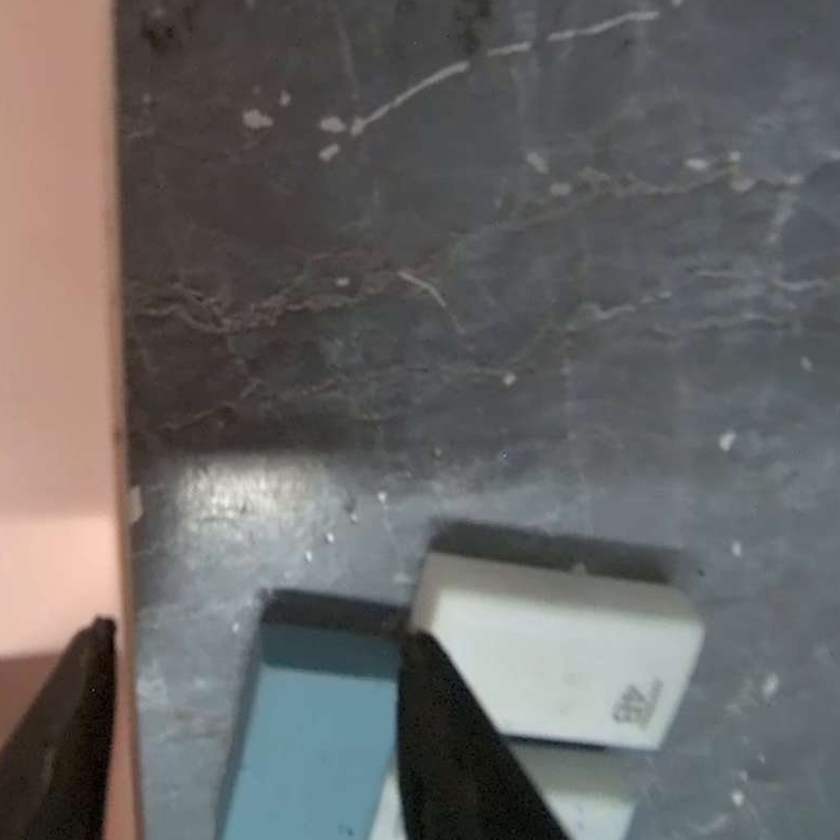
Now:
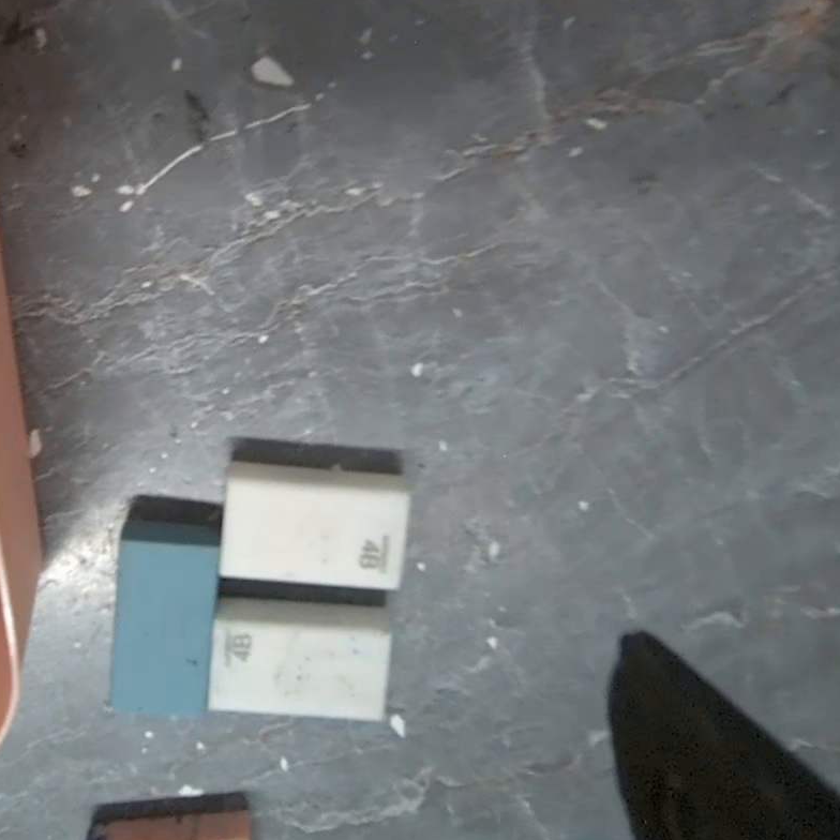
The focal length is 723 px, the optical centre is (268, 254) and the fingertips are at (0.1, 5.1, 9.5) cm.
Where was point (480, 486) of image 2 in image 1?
[774, 605]
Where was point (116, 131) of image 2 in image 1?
[330, 21]
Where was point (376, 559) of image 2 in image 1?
[637, 712]
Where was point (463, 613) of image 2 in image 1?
[709, 762]
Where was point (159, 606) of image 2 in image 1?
[308, 756]
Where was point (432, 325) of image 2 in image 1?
[765, 378]
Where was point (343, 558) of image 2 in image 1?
[591, 708]
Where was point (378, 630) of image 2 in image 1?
[614, 796]
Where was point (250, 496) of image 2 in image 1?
[472, 618]
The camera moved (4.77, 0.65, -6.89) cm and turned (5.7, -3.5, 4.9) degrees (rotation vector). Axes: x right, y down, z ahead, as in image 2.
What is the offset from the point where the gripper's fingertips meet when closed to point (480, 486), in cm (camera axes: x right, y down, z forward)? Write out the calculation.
Match in image 1: (774, 605)
Lens distortion: small
Corrected for the turn = (774, 605) rotated by (-5.7, 3.5, -4.9) degrees = (909, 667)
Disparity in x = 909 - 480 = 429 px
Pixels from centre = 909 - 268 = 641 px
Depth = (focal length × move right - pixels from centre × move ahead) / disparity = (723 × 4.77 - 641 × (-6.89)) / 429 = (3448.71 - (-4416.49)) / 429 = 7865.2 / 429 = 18.3 cm
Right of the camera ≈ 5.4 cm
Down from the camera ≈ 5.5 cm
From the fingertips = (right, down, depth) - fingertips = (5.4, 5.5, 18.3) - (0.1, 5.1, 9.5) = (5.3, 0.4, 8.8) cm
Between the fingers? no
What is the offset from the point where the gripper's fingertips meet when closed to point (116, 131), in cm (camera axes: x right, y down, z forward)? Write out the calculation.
Match in image 1: (330, 21)
Lens distortion: small
Corrected for the turn = (330, 21) rotated by (-5.7, 3.5, -4.9) degrees = (356, 91)
Disparity in x = 356 - 116 = 240 px
Pixels from centre = 356 - 268 = 88 px
Depth = (focal length × move right - pixels from centre × move ahead) / disparity = (723 × 4.77 - 88 × (-6.89)) / 240 = (3448.71 - (-606.32)) / 240 = 4055.03 / 240 = 16.9 cm
Right of the camera ≈ -3.6 cm
Down from the camera ≈ -2.7 cm
From the fingertips = (right, down, depth) - fingertips = (-3.6, -2.7, 16.9) - (0.1, 5.1, 9.5) = (-3.7, -7.8, 7.4) cm
Between the fingers? no
